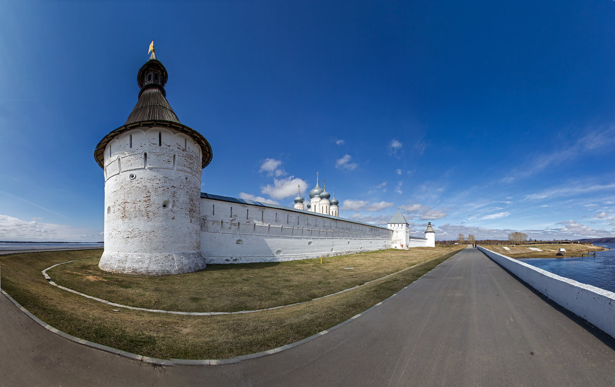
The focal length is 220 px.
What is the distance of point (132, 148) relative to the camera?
47.2ft

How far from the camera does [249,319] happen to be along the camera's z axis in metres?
6.52

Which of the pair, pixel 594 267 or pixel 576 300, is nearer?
pixel 576 300

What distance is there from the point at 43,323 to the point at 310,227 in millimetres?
24300

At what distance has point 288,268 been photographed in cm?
1877

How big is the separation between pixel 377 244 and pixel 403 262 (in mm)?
23682

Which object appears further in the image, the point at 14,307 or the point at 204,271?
the point at 204,271

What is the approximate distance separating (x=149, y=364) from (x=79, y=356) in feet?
4.04

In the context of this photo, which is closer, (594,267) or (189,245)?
(189,245)

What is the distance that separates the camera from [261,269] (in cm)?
1769

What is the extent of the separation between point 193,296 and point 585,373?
36.9 feet

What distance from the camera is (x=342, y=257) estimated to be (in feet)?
99.1

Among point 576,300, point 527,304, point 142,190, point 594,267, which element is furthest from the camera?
point 594,267

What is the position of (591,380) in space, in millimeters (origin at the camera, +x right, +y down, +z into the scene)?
(4157, 2736, 3268)

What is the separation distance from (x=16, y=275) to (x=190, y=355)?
10.1m

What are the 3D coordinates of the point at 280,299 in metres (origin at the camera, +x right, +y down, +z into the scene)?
(-1.17, 4.49, 9.50)

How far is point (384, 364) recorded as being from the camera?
368 cm

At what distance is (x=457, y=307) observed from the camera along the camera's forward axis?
6602 mm

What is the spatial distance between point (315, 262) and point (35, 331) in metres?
21.1

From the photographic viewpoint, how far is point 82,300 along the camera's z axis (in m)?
7.53

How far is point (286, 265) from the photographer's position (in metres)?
20.6

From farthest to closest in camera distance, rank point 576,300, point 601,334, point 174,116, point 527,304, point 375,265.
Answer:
point 375,265
point 174,116
point 527,304
point 576,300
point 601,334

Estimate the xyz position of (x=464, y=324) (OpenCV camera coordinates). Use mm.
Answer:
(3743, 3136, 5340)
